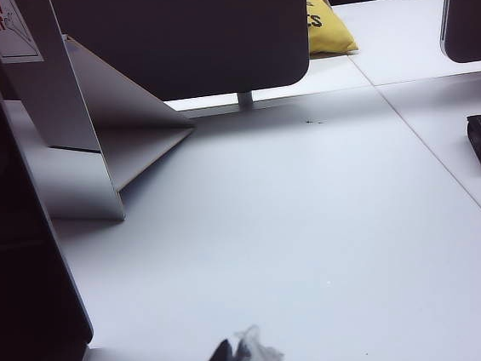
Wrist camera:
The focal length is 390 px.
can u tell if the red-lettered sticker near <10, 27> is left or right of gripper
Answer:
Left, as far as I can tell.
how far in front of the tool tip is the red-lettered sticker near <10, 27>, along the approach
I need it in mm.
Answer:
250 mm.
